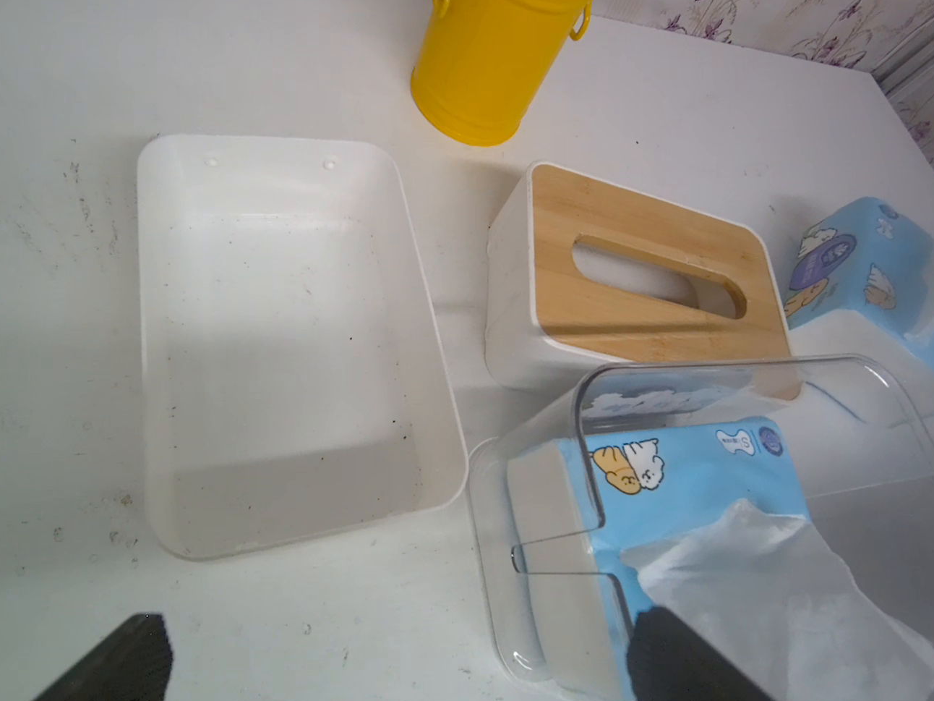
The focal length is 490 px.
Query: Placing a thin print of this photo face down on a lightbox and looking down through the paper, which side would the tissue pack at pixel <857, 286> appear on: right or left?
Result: left
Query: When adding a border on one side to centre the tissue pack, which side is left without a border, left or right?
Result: left
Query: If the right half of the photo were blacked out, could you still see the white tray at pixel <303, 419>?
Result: yes
